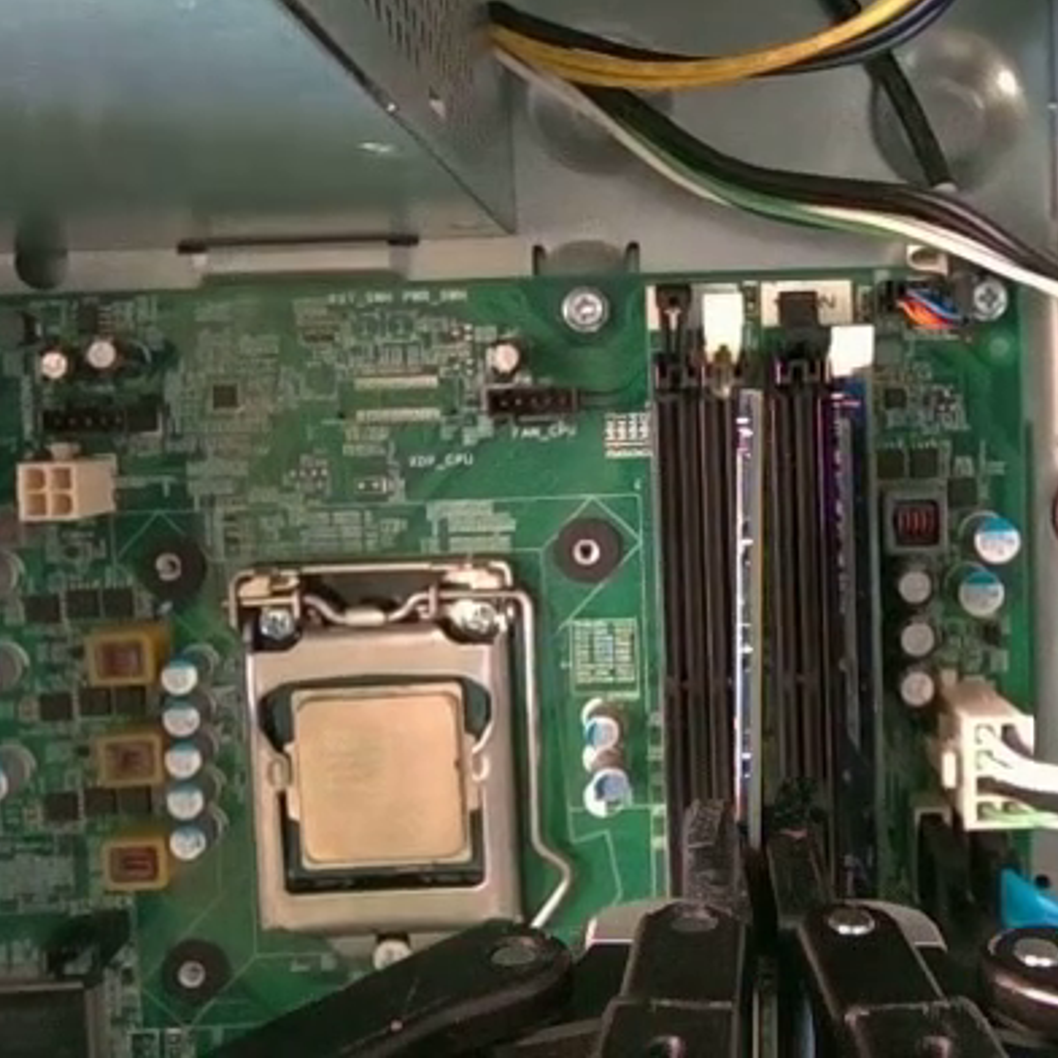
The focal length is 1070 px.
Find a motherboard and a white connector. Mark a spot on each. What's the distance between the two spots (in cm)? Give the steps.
Motherboard: pixel (290, 632), depth ≈ 19.1 cm
White connector: pixel (978, 721), depth ≈ 17.5 cm
Offset in the image plane ≈ 11.9 cm
Depth offset = 19.1 − 17.5 = 1.6 cm
Distance = √(offset in the image plane² + depth offset²) = √(11.9² + 1.6²) = 12.0 cm
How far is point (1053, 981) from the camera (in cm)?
9.2
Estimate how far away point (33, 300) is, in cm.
19.1
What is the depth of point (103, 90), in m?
0.097
